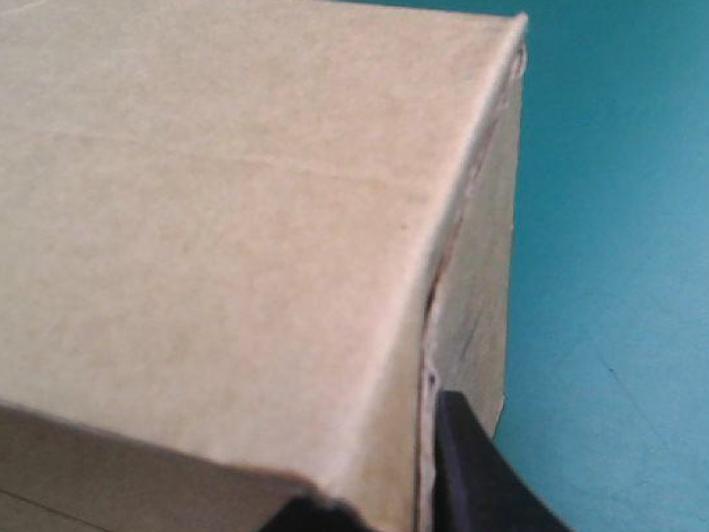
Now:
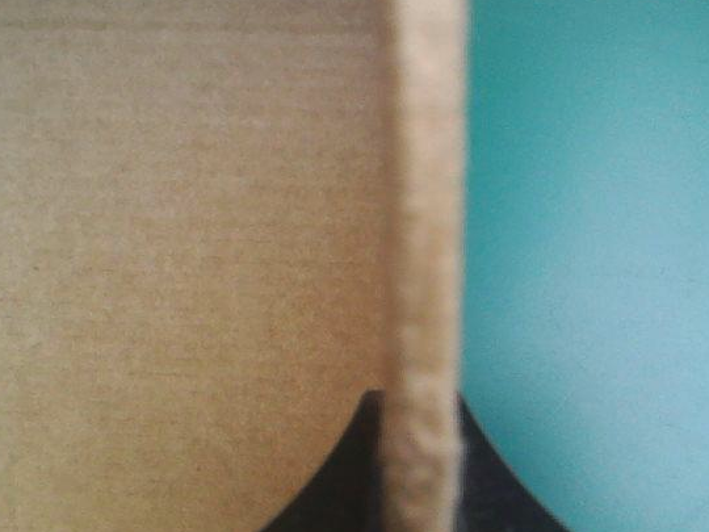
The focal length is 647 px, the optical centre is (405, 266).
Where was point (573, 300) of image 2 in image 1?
out of view
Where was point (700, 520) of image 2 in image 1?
out of view
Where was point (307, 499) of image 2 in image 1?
on the gripper
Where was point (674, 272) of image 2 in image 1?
out of view
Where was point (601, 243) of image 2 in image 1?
out of view
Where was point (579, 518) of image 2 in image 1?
out of view
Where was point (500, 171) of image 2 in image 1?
out of view
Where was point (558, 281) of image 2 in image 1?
out of view
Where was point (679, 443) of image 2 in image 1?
out of view
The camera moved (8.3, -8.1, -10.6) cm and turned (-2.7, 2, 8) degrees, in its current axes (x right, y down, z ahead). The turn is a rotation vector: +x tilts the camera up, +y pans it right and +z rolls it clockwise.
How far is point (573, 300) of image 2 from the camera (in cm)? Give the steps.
Match in image 1: out of view, so can't triangulate
Estimated depth: about 37.9 cm
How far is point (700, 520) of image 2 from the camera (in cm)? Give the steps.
Match in image 1: out of view, so can't triangulate
Estimated depth: about 32.1 cm
